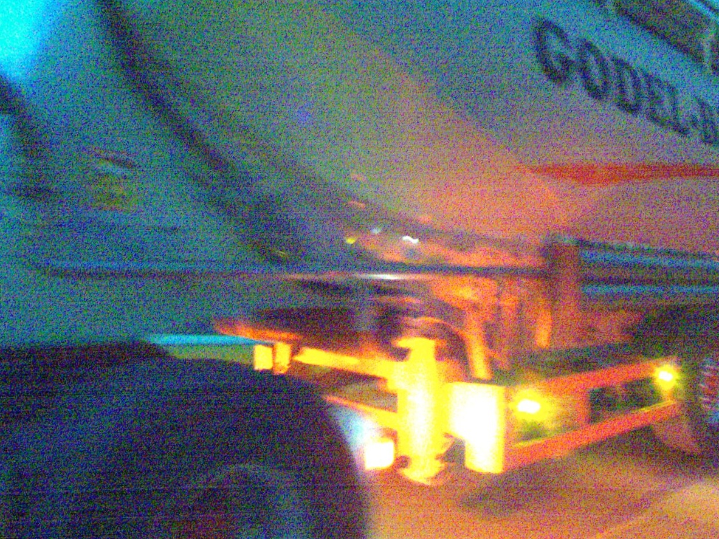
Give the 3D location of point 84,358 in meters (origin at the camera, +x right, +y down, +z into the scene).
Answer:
(-1.19, 0.37, 2.69)

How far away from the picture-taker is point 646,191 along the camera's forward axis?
165 inches

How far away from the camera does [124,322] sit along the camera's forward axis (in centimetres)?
270

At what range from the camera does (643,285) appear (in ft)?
13.6

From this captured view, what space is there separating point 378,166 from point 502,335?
1516 millimetres

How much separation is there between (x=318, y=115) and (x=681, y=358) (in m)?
3.20

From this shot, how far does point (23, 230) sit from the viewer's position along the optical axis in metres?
2.62

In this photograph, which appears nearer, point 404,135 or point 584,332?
point 404,135

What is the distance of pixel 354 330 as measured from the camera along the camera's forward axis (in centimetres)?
384

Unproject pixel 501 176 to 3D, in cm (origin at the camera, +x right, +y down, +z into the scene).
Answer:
(79, -49, 330)

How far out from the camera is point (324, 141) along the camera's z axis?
3072mm

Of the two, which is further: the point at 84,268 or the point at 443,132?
the point at 443,132

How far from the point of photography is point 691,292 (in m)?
4.50

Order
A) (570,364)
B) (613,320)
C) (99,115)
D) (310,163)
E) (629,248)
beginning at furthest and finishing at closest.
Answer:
(570,364), (613,320), (629,248), (310,163), (99,115)

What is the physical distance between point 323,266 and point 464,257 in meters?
0.89

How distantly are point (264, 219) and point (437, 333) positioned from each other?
3.72ft

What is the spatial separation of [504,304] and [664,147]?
162 cm

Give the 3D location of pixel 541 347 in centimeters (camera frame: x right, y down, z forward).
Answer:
(130, 53, 421)

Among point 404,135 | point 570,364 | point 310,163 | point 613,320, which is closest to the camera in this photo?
point 404,135

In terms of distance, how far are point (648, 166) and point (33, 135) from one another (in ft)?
12.1

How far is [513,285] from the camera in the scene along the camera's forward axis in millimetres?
3767

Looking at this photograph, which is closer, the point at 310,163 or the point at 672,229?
the point at 310,163

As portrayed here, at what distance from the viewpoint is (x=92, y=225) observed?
8.97 feet
